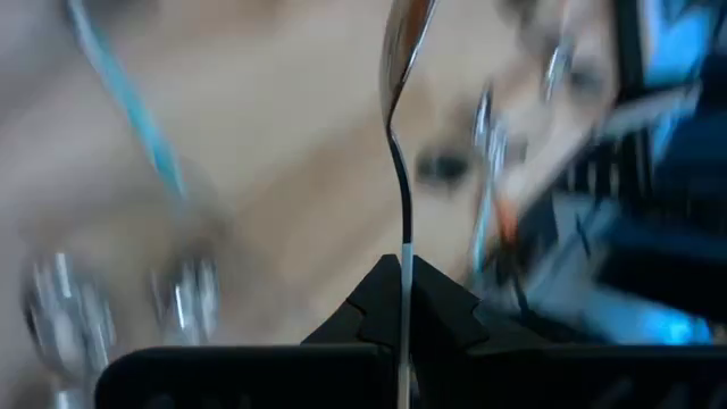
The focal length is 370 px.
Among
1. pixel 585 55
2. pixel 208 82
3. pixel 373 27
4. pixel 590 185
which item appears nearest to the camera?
pixel 208 82

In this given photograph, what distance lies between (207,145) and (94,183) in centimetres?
6.7

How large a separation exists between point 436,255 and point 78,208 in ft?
1.021

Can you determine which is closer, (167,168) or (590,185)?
(167,168)

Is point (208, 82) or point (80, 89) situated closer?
point (80, 89)

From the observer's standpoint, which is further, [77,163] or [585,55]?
[585,55]

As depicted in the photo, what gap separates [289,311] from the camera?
0.298 metres

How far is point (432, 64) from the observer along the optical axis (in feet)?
1.180

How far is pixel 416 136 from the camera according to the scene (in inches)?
14.16

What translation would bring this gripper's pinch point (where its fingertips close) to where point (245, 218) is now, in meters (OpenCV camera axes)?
(-0.098, -0.011, 0.158)

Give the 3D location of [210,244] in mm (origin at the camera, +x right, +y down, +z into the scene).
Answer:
(-108, 25, 254)

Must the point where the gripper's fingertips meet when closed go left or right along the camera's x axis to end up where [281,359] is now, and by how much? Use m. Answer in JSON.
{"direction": "left", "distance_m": 0.018}

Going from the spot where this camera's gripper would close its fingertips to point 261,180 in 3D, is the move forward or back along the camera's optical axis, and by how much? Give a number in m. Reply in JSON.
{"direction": "forward", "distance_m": 0.161}

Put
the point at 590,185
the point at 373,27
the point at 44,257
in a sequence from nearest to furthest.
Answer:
the point at 44,257
the point at 373,27
the point at 590,185

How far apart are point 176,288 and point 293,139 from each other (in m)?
0.133

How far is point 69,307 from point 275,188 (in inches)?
5.61

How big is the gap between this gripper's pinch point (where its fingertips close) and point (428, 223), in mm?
281

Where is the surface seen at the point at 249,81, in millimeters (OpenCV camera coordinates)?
(-82, -89, 256)

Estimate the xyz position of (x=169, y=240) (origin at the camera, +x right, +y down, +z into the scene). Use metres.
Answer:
(-0.128, 0.021, 0.238)

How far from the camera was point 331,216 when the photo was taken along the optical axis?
0.311 meters

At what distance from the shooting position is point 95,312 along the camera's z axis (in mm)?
217

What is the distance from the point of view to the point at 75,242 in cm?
20.8

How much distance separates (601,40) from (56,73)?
2.247ft

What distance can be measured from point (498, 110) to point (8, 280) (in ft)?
1.469

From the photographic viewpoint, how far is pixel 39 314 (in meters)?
0.201

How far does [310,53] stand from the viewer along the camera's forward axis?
11.07 inches

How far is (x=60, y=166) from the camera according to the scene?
0.200 meters
